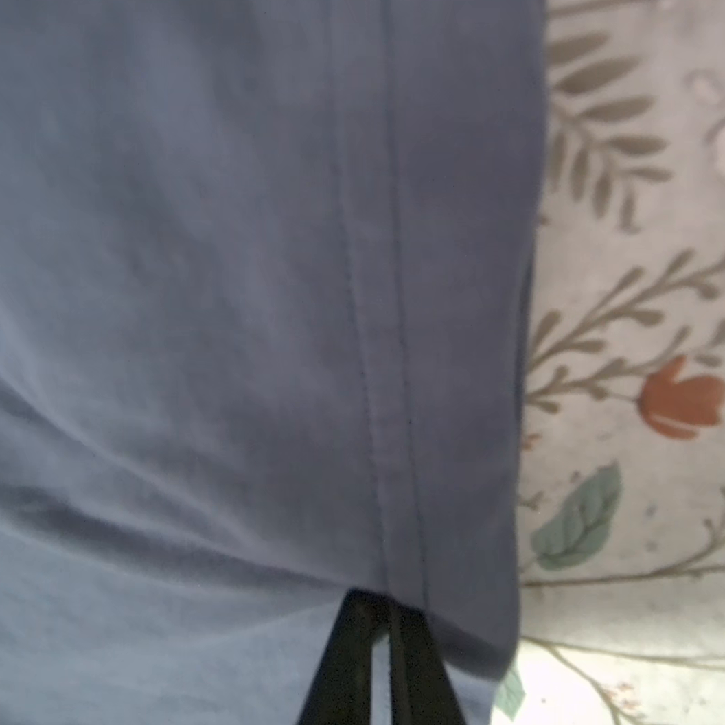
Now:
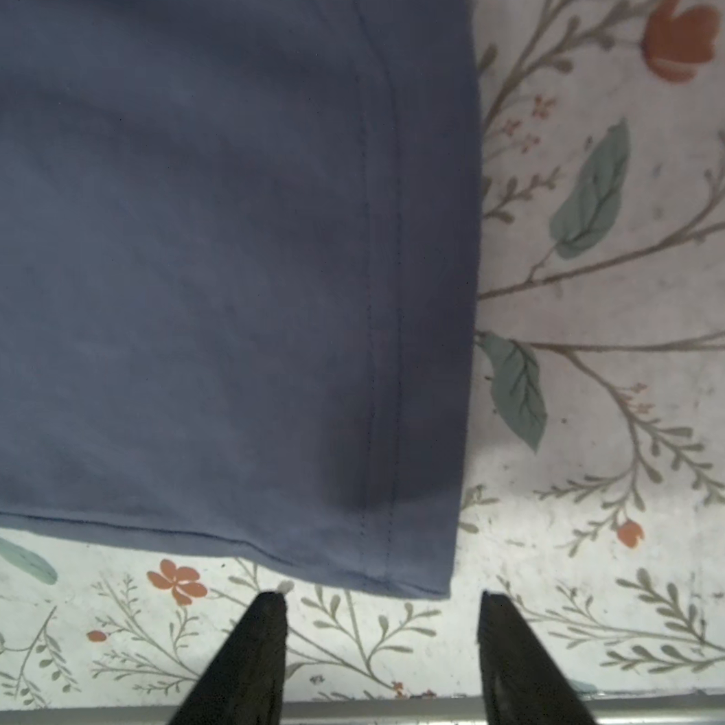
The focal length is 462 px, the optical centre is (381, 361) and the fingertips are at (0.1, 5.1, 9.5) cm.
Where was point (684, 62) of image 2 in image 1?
[685, 422]
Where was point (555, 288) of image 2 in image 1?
[536, 592]
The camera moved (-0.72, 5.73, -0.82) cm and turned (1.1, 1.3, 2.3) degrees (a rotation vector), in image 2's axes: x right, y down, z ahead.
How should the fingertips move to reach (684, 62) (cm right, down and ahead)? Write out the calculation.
In image 1: (685, 422)
Lens distortion: small
With the camera's turn undone = (685, 422) rotated by (-1.1, -1.3, -2.3) degrees = (673, 418)
Disparity in y = 418 - 62 = 356 px
Pixels from centre = 418 - 361 = 57 px
Depth = (focal length * move down - pixels from centre * move ahead) / disparity = (462 * 5.73 - 57 * (-0.82)) / 356 = (2647.26 - (-46.74)) / 356 = 2694 / 356 = 7.6 cm
Right of the camera ~ 5.0 cm
Down from the camera ~ -4.6 cm
From the fingertips = (right, down, depth) - fingertips = (5.0, -4.6, 7.6) - (0.1, 5.1, 9.5) = (4.9, -9.7, -1.9) cm
Between the fingers? no
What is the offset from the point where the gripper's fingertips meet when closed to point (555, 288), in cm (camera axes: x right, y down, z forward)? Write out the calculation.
In image 1: (536, 592)
Lens distortion: small
With the camera's turn undone = (536, 592) rotated by (-1.1, -1.3, -2.3) degrees = (535, 595)
Disparity in y = 595 - 288 = 307 px
Pixels from centre = 595 - 361 = 234 px
Depth = (focal length * move down - pixels from centre * move ahead) / disparity = (462 * 5.73 - 234 * (-0.82)) / 307 = (2647.26 - (-191.88)) / 307 = 2839.14 / 307 = 9.2 cm
Right of the camera = (x - centre x) * depth / focal length = (555 - 381) * 9.2 / 462 = 3.5 cm
Down from the camera = (y - centre y) * depth / focal length = (288 - 361) * 9.2 / 462 = -1.5 cm
From the fingertips = (right, down, depth) - fingertips = (3.5, -1.5, 9.2) - (0.1, 5.1, 9.5) = (3.4, -6.6, -0.3) cm
Between the fingers? no
